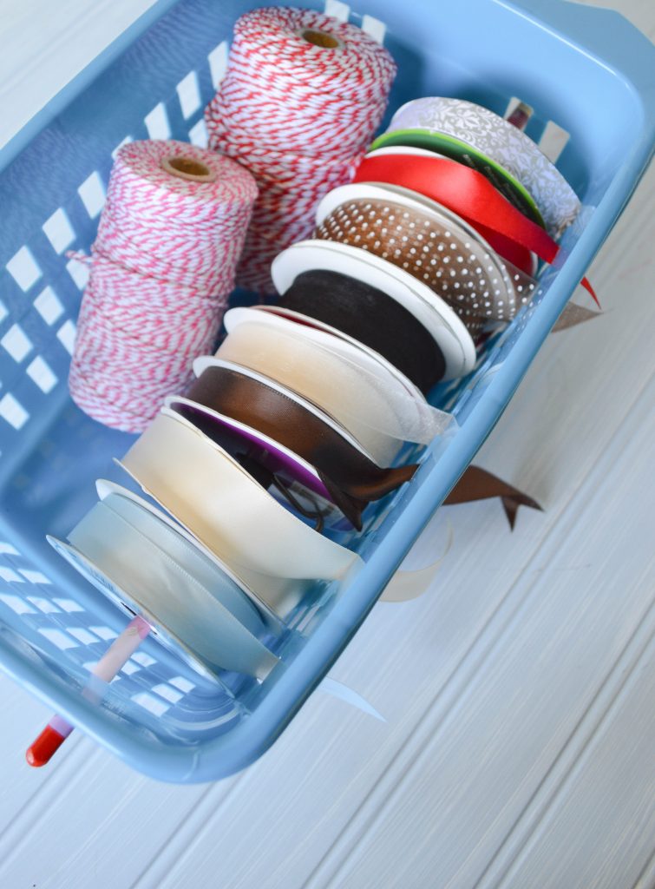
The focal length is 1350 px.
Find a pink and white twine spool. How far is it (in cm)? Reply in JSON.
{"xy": [156, 278], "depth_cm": 52.8}
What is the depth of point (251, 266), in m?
0.60
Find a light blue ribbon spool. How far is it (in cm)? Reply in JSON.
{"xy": [167, 586], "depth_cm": 46.3}
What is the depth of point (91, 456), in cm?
59.4
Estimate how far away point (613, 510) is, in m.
0.60
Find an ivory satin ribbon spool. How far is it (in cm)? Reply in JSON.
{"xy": [232, 514], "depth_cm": 46.9}
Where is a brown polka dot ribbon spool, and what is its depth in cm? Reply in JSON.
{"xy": [428, 252], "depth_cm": 51.0}
